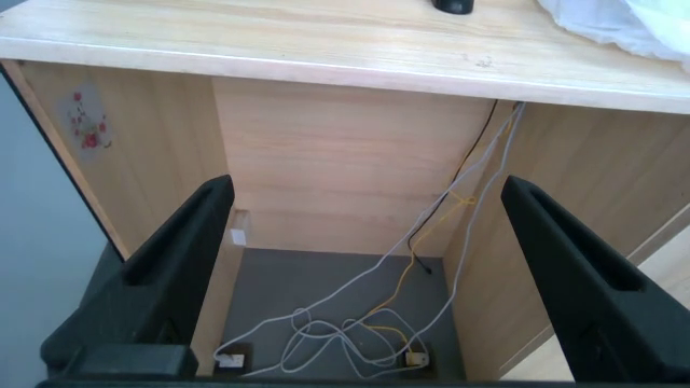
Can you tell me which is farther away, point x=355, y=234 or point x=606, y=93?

Point x=355, y=234.

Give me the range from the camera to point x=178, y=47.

32.2 centimeters.

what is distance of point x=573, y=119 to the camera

66.6 centimeters.

